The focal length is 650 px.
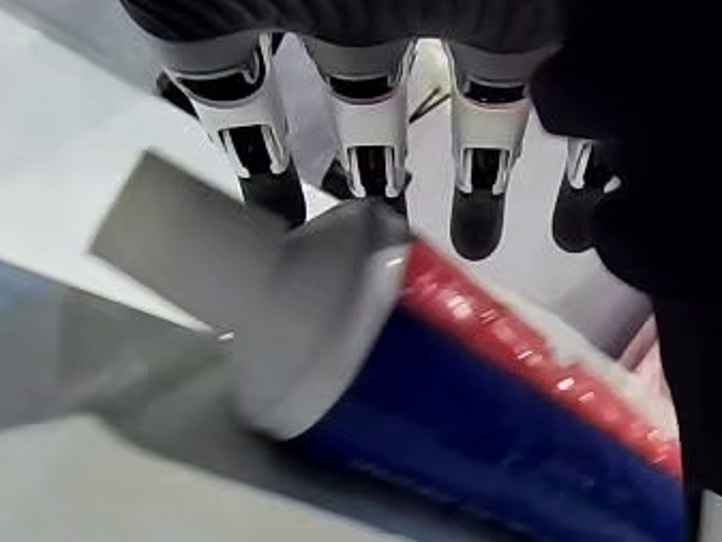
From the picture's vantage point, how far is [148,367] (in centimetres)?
15.8

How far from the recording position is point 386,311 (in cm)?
10.9

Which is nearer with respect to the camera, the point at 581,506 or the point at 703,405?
the point at 703,405

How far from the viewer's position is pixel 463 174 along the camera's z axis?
163mm

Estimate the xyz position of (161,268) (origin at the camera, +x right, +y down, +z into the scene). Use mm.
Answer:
(-33, 0, 123)

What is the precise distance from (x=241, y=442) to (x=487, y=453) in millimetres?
50

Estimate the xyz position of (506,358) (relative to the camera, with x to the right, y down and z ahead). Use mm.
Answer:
(27, 17, 120)

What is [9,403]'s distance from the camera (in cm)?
14.1

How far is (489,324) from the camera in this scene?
12.3 centimetres

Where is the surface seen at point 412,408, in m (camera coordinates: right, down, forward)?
(0.009, 0.025, 0.116)

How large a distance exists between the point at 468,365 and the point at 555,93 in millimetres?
72

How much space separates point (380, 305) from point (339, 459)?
0.04 meters

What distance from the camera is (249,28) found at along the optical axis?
89 millimetres

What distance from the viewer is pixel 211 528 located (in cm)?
9.9

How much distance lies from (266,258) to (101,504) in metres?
0.05

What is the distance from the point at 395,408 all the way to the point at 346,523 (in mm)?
22

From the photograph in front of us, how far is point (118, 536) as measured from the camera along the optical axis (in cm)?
10.0

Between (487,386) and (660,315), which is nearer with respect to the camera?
(660,315)

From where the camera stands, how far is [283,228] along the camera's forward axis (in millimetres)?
120

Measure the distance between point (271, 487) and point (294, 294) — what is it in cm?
3.7
